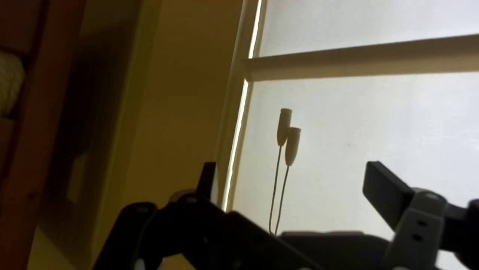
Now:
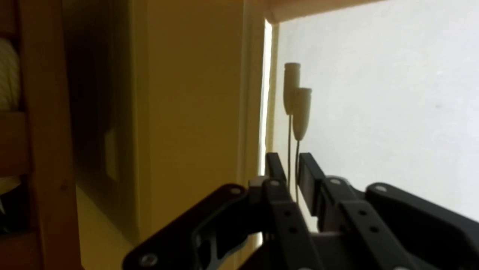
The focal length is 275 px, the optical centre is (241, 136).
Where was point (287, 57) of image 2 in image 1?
[257, 107]
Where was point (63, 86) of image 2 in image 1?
[58, 105]
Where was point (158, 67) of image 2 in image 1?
[149, 102]
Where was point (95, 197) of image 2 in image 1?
[44, 222]
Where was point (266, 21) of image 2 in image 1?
[245, 79]
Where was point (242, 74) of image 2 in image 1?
[222, 113]
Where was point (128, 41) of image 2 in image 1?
[122, 78]
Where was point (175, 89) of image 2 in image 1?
[162, 121]
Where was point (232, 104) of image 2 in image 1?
[211, 135]
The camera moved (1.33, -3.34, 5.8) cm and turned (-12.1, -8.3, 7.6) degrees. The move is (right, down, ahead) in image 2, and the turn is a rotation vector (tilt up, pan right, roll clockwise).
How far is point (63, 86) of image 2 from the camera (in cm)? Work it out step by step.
Match in image 1: (58, 105)
Lens distortion: small
With the camera's turn undone = (58, 105) rotated by (12.1, 8.3, -7.6) degrees = (99, 70)
Parallax in x = 99 − 63 = 36 px
Pixels from centre = 99 − 241 = -142 px
Depth = (focal length × move right − pixels from centre × move ahead) / parallax = (275 × 1.33 − (-142) × 5.8) / 36 = (365.75 − (-823.6)) / 36 = 1189.35 / 36 = 33.0 cm
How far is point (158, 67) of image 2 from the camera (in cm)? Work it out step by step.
Match in image 1: (149, 102)
Lens distortion: small
With the camera's turn undone = (149, 102) rotated by (12.1, 8.3, -7.6) degrees = (181, 53)
Parallax in x = 181 − 158 = 23 px
Pixels from centre = 181 − 241 = -60 px
Depth = (focal length × move right − pixels from centre × move ahead) / parallax = (275 × 1.33 − (-60) × 5.8) / 23 = (365.75 − (-348)) / 23 = 713.75 / 23 = 31.0 cm
